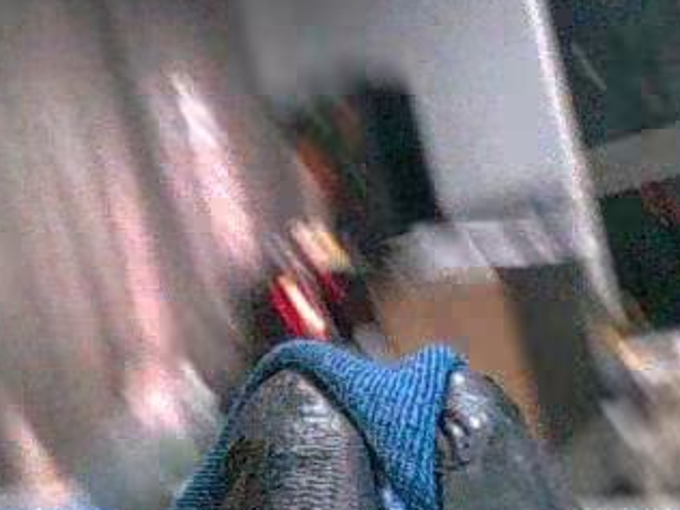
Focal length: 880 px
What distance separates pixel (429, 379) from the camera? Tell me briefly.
Its depth is about 8.4 cm.
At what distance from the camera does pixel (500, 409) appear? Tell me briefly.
Its depth is about 8.1 cm.
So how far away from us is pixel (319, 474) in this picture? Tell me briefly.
Close to 6.9 cm.
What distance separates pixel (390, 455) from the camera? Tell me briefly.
Pixel (390, 455) sits about 7.3 cm away.
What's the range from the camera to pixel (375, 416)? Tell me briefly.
The depth is 7.4 cm.
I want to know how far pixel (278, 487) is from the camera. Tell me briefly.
Maybe 6.8 cm.
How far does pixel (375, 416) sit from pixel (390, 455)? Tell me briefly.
approx 0.4 cm
